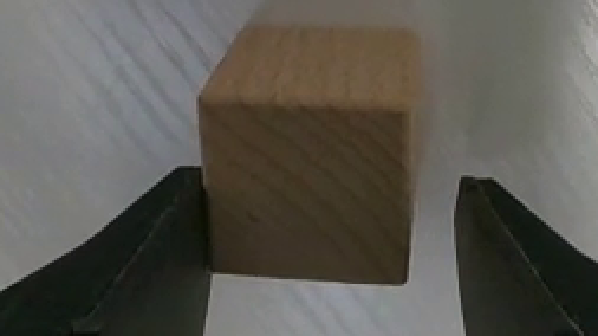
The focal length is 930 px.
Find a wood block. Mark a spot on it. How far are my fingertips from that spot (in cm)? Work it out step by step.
Where the fingertips would meet: at (326, 204), depth ~ 14.9 cm
Wood block: at (308, 110), depth ~ 13.1 cm
Ahead = object depth - fingertip depth = 13.1 - 14.9 = -1.8 cm
Right of the fingertips ~ -0.2 cm
Down from the fingertips ~ -1.6 cm
Total distance = sqrt(ahead**2 + right**2 + down**2) = sqrt((-1.8)**2 + (-0.2)**2 + (-1.6)**2) = 2.4 cm
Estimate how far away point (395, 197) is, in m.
0.135
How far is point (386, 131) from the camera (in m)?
0.131
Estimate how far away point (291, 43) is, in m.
0.148
